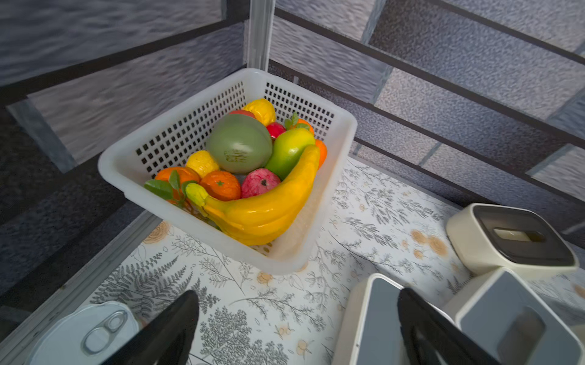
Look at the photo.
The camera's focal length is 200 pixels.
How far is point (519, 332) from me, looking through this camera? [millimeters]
283 millimeters.
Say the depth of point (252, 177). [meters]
0.296 meters.
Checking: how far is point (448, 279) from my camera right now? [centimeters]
36.5 centimeters.
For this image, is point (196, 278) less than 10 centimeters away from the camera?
No.
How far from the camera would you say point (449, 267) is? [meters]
0.380 meters.
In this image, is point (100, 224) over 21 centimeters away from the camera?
Yes.
